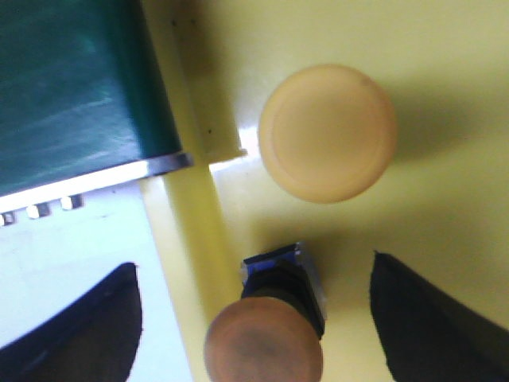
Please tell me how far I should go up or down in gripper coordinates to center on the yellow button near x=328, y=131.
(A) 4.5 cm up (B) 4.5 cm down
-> A
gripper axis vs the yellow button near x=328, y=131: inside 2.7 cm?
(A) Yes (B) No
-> B
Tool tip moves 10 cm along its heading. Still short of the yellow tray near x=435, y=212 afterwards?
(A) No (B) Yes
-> A
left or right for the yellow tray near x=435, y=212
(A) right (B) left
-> A
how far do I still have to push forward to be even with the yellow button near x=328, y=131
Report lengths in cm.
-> 1.1 cm
